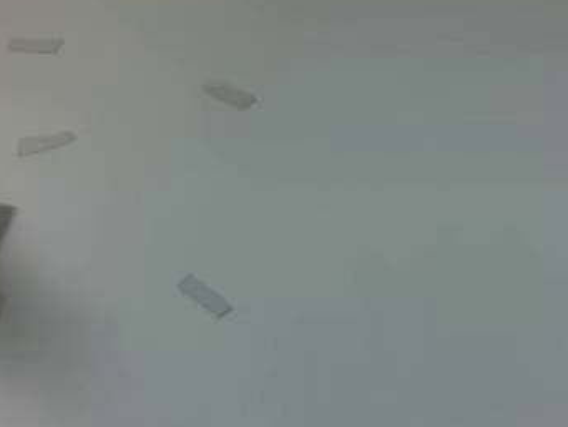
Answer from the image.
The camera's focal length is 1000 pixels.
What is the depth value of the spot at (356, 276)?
The spot at (356, 276) sits about 45.6cm away.
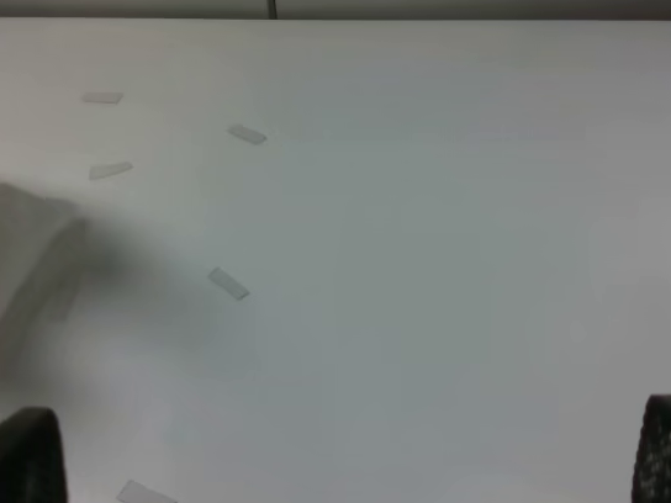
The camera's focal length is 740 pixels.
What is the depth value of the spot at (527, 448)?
The spot at (527, 448) sits about 36.5cm away.
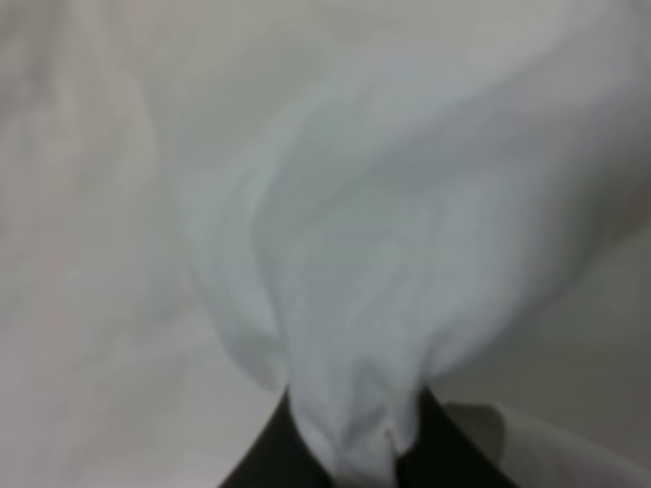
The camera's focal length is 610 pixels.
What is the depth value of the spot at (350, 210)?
The spot at (350, 210) sits about 19.8cm away.
